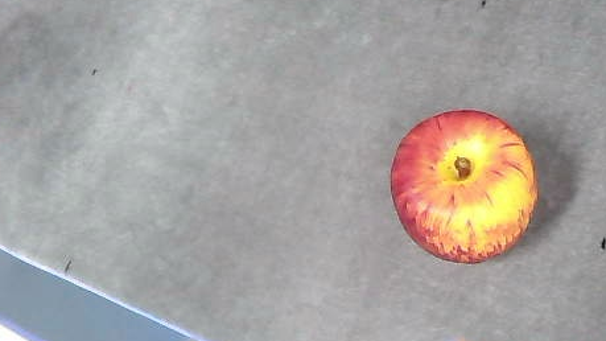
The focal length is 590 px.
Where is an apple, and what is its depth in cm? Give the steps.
Pixel: (462, 172)
Opposite edges: (464, 110), (464, 262)
Size in the image = 262 − 110 = 152 px
Real size ≈ 7.3 cm
Distance = focal length × real size / size in the image = 590 × 7.3 / 152 = 28.3 cm
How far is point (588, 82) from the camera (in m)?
0.332
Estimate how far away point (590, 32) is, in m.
0.339
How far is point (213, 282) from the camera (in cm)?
38.5
